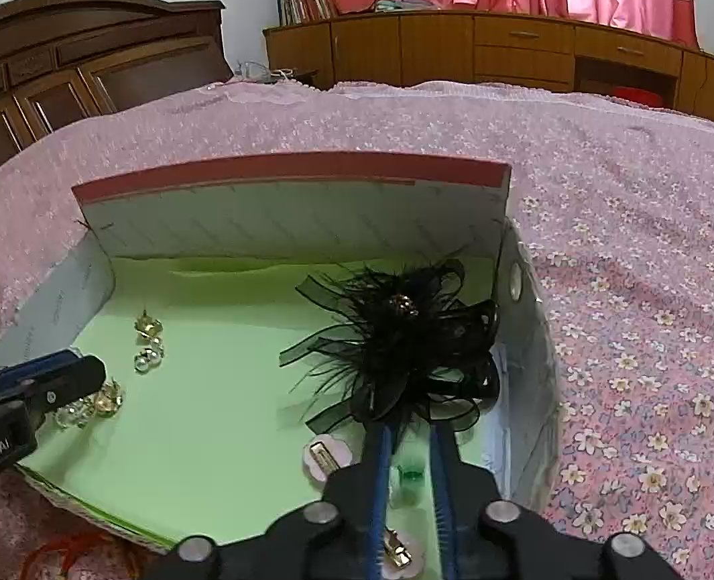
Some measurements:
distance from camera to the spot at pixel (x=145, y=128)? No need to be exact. 70 cm.
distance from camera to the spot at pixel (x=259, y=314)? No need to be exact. 23 cm.
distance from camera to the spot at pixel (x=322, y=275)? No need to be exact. 22 cm.
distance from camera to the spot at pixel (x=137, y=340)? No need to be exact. 23 cm.
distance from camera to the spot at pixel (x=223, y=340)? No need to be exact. 21 cm.
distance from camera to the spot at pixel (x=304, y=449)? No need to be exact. 15 cm.
